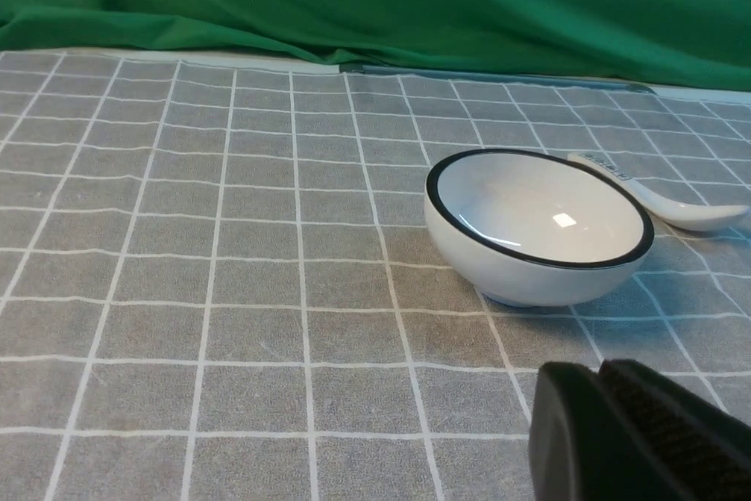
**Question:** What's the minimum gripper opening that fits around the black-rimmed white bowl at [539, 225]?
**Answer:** roughly 11.1 cm

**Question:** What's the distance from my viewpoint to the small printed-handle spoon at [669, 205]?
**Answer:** roughly 43.8 cm

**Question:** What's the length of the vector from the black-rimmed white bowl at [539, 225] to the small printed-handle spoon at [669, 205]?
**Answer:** roughly 12.3 cm

